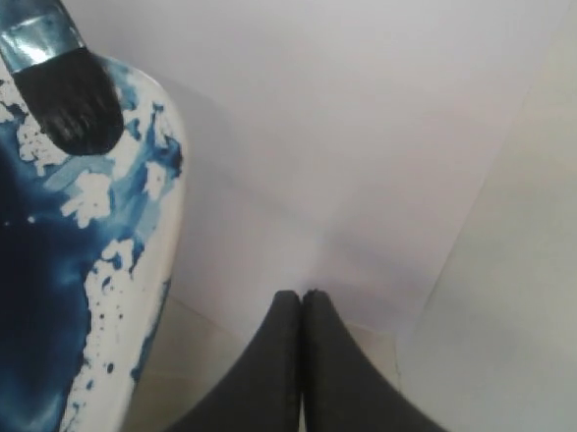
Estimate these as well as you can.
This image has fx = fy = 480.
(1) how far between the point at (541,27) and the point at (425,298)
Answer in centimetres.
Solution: 10.9 cm
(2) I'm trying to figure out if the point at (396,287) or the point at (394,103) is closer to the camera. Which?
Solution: the point at (396,287)
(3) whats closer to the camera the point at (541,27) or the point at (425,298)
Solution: the point at (425,298)
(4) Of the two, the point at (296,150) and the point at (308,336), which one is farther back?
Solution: the point at (296,150)
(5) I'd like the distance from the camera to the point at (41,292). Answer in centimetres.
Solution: 12.5 cm
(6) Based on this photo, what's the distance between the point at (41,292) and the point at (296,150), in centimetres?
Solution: 8.0 cm
